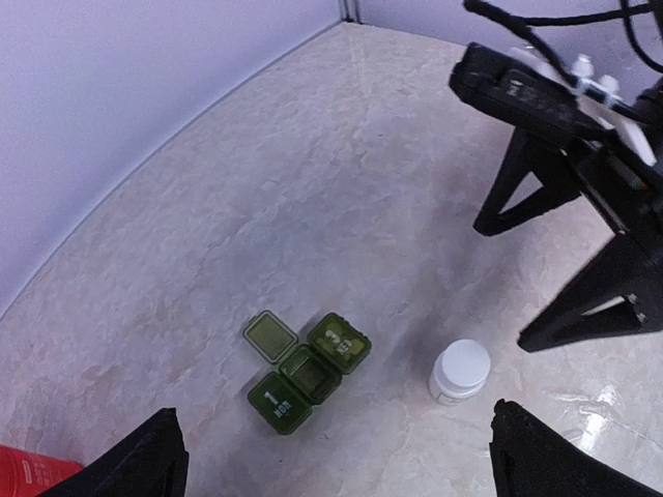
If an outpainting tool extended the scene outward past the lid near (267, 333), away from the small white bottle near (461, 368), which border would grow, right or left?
Left

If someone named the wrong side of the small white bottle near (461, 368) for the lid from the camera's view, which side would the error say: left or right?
Right

